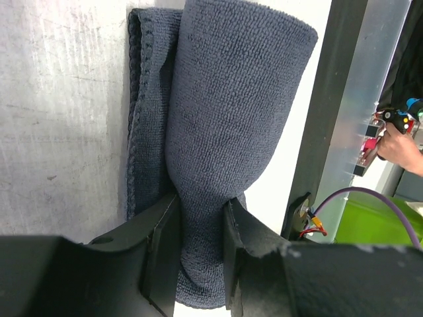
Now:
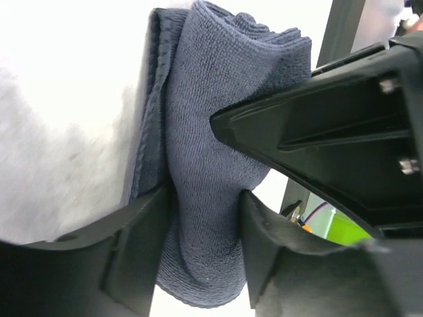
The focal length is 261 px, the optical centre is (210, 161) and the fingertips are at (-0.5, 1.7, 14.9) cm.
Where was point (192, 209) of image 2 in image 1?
[189, 220]
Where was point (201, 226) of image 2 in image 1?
[196, 236]
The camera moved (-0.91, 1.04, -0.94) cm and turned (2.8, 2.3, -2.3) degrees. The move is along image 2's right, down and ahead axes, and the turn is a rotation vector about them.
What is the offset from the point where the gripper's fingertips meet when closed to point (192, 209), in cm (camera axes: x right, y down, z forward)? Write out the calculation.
In image 1: (189, 220)
Lens distortion: small
With the camera's turn undone = (189, 220) rotated by (-2.8, -2.3, 2.3) degrees = (175, 233)
Parallax in y = 233 - 209 = 24 px
Pixels from centre = 233 - 161 = 72 px
Depth = (focal length * move down - pixels from centre * move ahead) / parallax = (261 * 1.04 - 72 * (-0.94)) / 24 = (271.44 - (-67.68)) / 24 = 339.12 / 24 = 14.1 cm
Right of the camera = (x - centre x) * depth / focal length = (192 - 210) * 14.1 / 261 = -1.0 cm
Down from the camera = (y - centre y) * depth / focal length = (209 - 161) * 14.1 / 261 = 2.6 cm
Offset = (right, down, depth) - fingertips = (-1.0, 2.6, 14.1) - (-0.5, 1.7, 14.9) = (-0.5, 0.9, -0.8) cm
Between the fingers? yes
